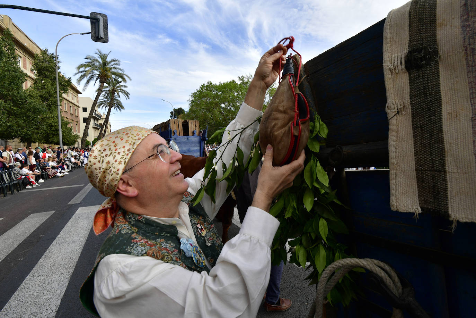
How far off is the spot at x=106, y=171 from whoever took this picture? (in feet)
Close to 7.3 feet.
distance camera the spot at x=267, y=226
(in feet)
Looks like 6.3 feet.
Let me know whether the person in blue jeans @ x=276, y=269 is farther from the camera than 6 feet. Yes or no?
yes
